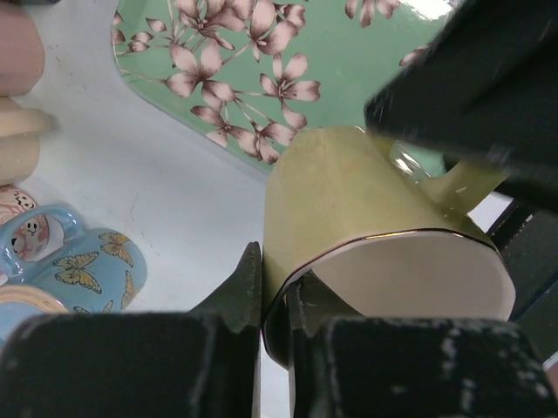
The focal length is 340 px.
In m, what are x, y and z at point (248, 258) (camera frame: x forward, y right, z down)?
(0.124, -0.012, 0.017)

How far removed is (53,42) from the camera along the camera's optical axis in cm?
29.4

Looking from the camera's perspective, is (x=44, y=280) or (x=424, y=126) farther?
(x=44, y=280)

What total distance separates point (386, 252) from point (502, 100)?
8.9 centimetres

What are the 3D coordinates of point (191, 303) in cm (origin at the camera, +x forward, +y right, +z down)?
(37.3, -10.0, 10.1)

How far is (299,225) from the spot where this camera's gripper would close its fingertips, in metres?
0.045

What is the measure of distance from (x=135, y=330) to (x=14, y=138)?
35.0cm

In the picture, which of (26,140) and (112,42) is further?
(26,140)

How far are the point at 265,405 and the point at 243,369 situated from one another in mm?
31

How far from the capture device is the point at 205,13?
0.272m

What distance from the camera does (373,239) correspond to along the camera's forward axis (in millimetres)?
90

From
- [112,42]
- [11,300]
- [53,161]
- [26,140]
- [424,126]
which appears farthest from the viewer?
[53,161]

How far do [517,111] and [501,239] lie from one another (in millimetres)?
287

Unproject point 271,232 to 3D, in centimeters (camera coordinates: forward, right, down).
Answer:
(12.3, -0.4, 0.7)

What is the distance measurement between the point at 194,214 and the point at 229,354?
0.304m

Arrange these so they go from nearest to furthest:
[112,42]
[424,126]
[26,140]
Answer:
[424,126] < [112,42] < [26,140]

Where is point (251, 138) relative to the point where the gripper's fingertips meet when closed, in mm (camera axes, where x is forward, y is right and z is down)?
(152, -25, -82)

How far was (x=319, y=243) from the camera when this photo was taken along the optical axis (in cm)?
9.6

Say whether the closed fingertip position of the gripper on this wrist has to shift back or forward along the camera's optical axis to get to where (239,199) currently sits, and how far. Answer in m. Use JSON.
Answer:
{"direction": "forward", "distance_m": 0.177}

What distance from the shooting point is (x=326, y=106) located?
0.286 metres

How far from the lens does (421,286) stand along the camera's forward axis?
0.144 meters

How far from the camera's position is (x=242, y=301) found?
8.5cm

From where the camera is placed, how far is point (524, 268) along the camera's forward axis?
12.52 inches

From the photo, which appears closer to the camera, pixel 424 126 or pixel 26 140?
pixel 424 126

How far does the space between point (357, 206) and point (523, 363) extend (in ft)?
0.234

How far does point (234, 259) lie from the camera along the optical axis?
34.9cm

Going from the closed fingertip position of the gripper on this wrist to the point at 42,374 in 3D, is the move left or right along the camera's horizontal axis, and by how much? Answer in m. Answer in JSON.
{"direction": "left", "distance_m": 0.020}
